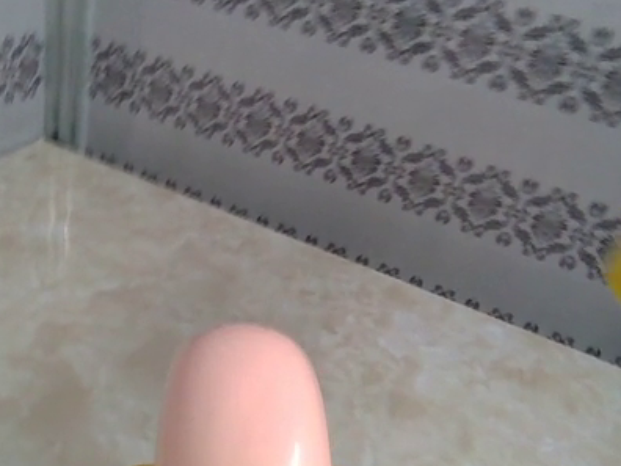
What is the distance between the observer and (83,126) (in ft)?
2.369

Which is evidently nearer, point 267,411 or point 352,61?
point 267,411

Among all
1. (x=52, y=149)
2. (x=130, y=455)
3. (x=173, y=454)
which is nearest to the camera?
(x=173, y=454)

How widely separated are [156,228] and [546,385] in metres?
0.353

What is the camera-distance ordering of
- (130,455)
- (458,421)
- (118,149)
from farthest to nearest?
(118,149) → (458,421) → (130,455)

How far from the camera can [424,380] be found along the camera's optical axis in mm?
464

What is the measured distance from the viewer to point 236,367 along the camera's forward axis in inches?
2.74

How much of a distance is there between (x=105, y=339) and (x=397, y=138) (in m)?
0.339

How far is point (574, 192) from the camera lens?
1.889 ft

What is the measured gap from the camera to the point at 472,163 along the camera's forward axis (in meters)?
0.596

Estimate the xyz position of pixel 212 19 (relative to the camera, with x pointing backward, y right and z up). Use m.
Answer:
(-0.626, -0.099, 0.213)

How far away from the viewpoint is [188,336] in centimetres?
43.9

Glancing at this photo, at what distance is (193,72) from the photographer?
65.5 centimetres

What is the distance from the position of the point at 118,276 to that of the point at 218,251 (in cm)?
10.2

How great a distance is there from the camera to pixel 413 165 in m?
0.614

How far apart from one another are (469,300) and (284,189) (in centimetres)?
22.3

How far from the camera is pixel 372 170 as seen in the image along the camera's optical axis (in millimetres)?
630

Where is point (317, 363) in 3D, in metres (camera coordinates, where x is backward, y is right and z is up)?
(-0.452, 0.005, -0.096)

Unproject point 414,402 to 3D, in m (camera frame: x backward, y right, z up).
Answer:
(-0.440, 0.073, -0.120)

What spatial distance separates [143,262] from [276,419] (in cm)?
46.3

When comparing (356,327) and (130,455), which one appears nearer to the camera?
(130,455)

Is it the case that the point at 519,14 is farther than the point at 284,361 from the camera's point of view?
Yes

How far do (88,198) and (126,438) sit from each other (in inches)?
11.75
